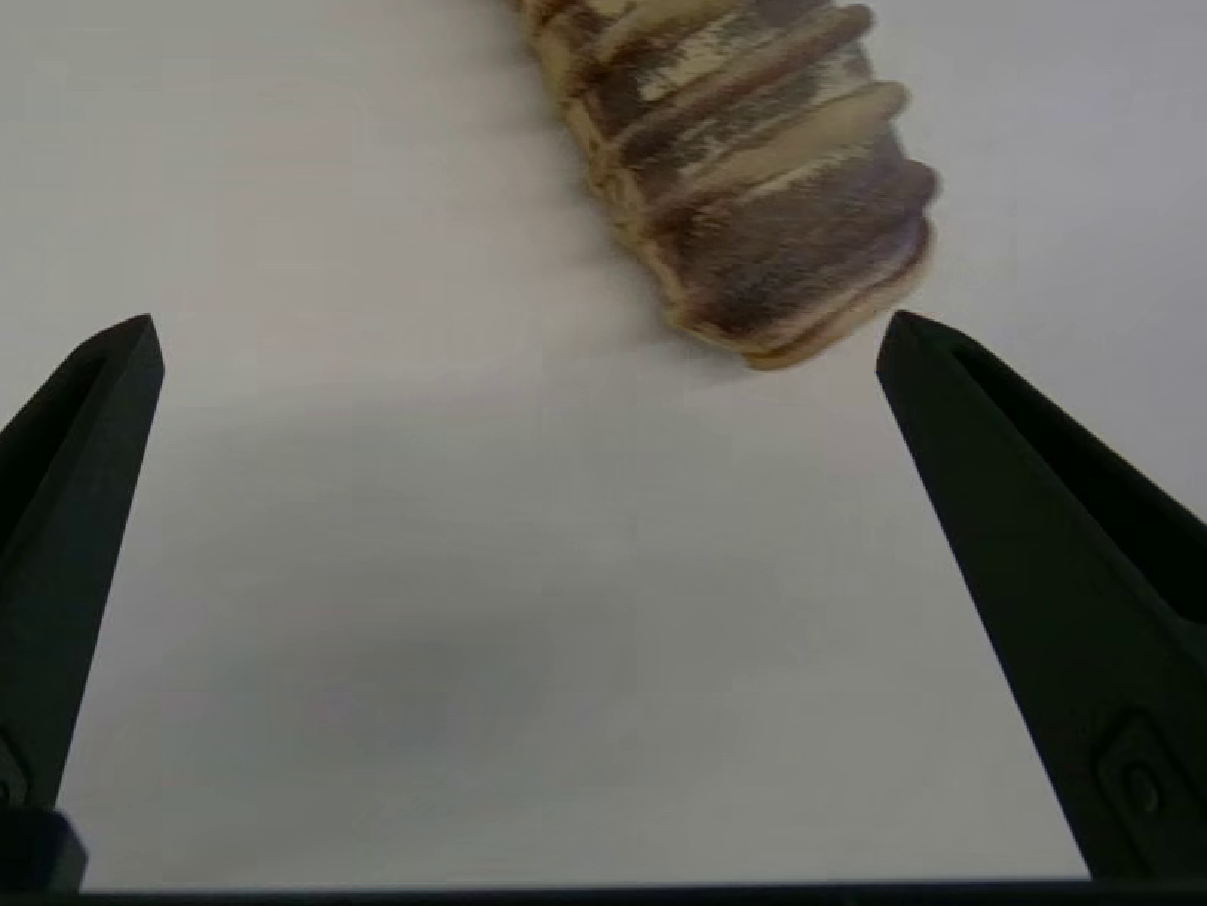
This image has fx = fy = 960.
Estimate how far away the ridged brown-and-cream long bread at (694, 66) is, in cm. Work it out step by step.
Actual span ≈ 6.1 cm
Edge pixels: (567, 124), (835, 3)
Apparent span = sqrt((835 - 567)^2 + (124 - 3)^2) = 294 px
Depth = focal length * actual span / apparent span = 960 * 6.1 / 294 = 19.9 cm
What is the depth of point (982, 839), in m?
0.24
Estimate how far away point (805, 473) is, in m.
0.24
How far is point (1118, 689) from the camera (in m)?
0.08
